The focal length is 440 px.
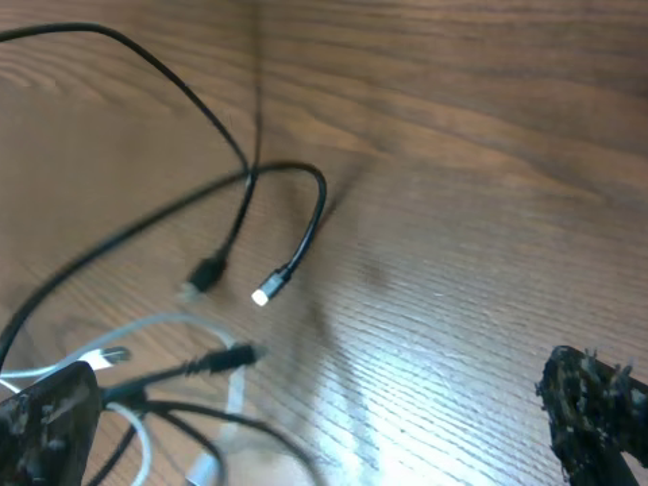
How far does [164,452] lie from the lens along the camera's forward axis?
326 millimetres

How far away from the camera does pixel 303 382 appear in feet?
0.88

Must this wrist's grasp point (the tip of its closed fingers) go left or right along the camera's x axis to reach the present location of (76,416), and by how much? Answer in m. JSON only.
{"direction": "left", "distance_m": 0.046}

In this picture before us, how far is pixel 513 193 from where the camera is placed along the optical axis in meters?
0.21

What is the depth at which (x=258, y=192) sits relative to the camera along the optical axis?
0.952 feet

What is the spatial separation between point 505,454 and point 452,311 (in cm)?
7.2

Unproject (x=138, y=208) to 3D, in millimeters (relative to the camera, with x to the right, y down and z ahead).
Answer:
(-150, -28, 348)

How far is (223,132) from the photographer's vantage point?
30.7 cm

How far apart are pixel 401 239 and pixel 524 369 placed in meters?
0.09

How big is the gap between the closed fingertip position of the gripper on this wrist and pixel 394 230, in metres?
0.16

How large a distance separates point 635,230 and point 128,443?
1.208ft

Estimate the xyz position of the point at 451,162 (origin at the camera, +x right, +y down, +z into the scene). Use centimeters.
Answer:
(6.6, -4.2, 23.0)

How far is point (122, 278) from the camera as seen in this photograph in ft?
1.16

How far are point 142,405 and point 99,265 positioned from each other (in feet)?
0.41

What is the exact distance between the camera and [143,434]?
33.7 centimetres

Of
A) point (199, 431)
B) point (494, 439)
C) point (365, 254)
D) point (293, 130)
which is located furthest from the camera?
point (199, 431)

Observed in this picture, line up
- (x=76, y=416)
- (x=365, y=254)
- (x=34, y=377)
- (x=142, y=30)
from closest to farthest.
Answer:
(x=76, y=416)
(x=365, y=254)
(x=142, y=30)
(x=34, y=377)

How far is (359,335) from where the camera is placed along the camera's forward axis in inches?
9.92

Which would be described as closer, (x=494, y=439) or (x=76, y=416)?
(x=76, y=416)

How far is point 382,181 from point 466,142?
0.05 metres

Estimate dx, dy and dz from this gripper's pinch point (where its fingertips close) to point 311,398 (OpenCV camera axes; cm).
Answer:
(-0.5, 6.0, 17.1)

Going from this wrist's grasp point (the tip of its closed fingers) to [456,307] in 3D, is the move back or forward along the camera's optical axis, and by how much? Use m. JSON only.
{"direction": "forward", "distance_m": 0.132}

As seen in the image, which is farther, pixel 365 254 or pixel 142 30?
pixel 142 30

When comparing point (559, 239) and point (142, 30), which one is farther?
point (142, 30)

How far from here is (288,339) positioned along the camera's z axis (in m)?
0.28

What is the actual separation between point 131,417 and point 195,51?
0.29 meters

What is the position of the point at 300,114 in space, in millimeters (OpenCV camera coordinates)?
(-15, -82, 277)
